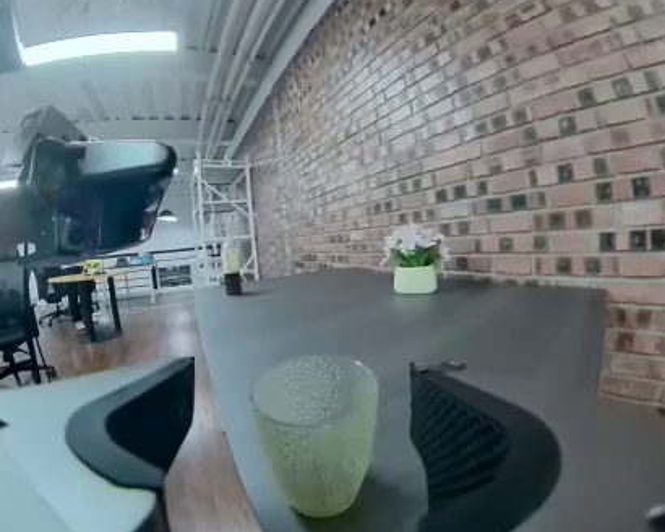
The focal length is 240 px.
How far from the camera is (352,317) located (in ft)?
1.81

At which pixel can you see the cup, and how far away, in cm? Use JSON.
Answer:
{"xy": [315, 432], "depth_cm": 11.1}

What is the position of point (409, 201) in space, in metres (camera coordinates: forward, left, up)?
(0.952, -0.313, 0.252)

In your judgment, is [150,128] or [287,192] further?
[150,128]

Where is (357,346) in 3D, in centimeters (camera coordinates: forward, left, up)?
(40.3, -4.3, -13.4)

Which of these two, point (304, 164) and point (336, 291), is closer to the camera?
point (336, 291)

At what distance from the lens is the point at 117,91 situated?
1.84m

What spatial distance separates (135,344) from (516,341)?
2.90m

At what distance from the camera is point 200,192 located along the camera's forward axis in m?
2.28

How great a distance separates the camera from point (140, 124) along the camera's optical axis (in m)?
2.62

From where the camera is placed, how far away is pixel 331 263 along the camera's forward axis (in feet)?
4.90

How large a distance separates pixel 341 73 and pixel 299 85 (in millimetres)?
527

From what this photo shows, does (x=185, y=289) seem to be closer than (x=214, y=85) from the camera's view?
No

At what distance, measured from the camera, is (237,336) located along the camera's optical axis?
0.47m

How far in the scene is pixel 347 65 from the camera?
1.05 m

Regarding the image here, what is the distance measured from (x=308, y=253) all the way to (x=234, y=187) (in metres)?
2.20

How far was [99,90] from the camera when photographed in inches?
65.92

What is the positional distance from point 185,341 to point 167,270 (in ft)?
9.74
